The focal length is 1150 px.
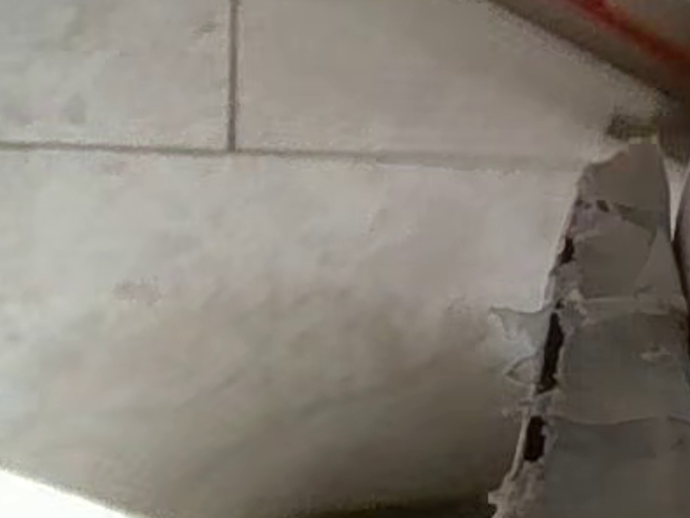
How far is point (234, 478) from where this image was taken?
0.730m

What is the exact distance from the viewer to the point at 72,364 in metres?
0.707

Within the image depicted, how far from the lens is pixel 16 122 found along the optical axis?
0.676m

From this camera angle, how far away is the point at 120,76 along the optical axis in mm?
675

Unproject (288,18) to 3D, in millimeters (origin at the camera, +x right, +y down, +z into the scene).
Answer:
(-28, -137, 675)

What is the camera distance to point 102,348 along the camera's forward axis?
0.706m

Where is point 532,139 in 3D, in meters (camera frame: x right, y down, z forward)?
(0.117, -0.074, 0.701)

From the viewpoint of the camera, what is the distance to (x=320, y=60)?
68.0 cm

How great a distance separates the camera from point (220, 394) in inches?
28.27

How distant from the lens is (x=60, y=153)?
681 millimetres

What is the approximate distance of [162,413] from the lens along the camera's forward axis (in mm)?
717
